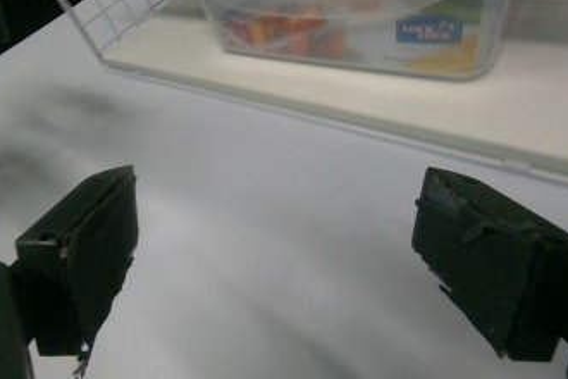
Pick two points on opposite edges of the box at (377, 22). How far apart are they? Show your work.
Real size ≈ 17.6 cm
Endpoints: (210, 22), (505, 22)
Size in the image = 505 − 210 = 295 px
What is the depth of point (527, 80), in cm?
18.5
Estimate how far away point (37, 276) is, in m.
0.07
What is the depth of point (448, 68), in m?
0.19
